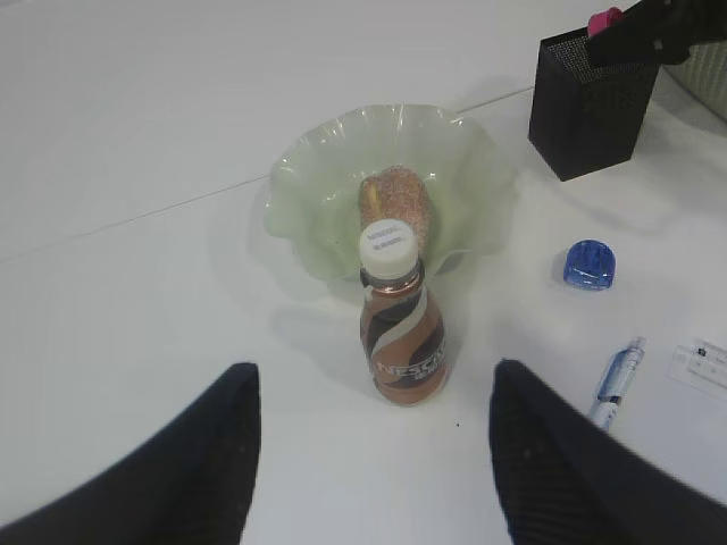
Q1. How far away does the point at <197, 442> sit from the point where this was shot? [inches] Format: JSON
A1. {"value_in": 3.4}

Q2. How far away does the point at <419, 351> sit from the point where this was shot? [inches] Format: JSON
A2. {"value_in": 13.9}

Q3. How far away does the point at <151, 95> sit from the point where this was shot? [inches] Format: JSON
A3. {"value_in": 28.0}

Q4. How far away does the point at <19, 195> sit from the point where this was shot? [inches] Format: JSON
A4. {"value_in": 24.7}

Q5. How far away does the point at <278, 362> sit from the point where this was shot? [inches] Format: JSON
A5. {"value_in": 17.7}

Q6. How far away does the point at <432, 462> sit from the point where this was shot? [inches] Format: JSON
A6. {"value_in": 15.1}

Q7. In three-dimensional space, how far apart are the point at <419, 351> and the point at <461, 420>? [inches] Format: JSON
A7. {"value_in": 3.2}

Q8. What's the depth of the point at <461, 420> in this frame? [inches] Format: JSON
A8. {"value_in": 15.7}

